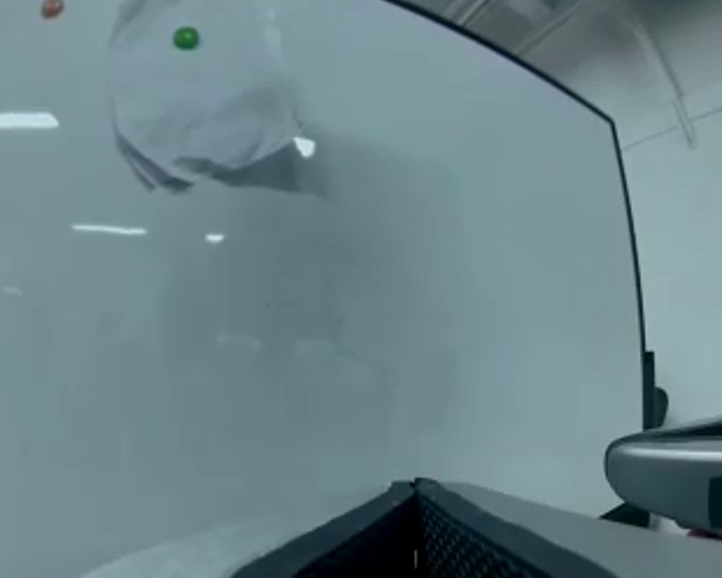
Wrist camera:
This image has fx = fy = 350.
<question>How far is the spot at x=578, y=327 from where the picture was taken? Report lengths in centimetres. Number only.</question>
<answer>53.6</answer>
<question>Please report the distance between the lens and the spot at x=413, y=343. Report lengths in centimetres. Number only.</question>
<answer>41.4</answer>
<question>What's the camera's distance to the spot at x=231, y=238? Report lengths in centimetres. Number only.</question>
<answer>35.9</answer>
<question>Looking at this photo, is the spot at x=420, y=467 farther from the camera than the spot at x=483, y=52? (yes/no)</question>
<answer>No</answer>
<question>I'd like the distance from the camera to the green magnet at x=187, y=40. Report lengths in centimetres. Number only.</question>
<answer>36.3</answer>
